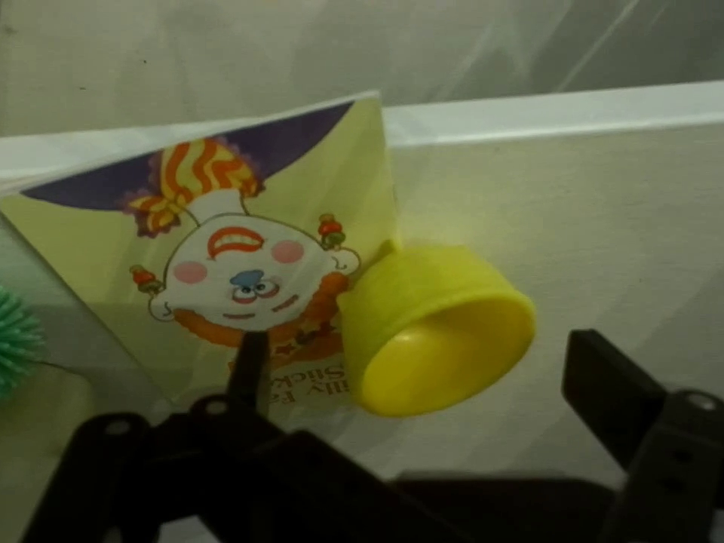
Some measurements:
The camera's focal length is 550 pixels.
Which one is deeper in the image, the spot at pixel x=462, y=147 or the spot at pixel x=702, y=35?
the spot at pixel x=702, y=35
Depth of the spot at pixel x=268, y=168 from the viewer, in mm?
about 146 mm
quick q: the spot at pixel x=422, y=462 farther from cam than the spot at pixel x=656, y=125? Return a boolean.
true
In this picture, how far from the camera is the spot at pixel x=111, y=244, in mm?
about 155 mm
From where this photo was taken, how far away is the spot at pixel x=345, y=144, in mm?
about 145 mm
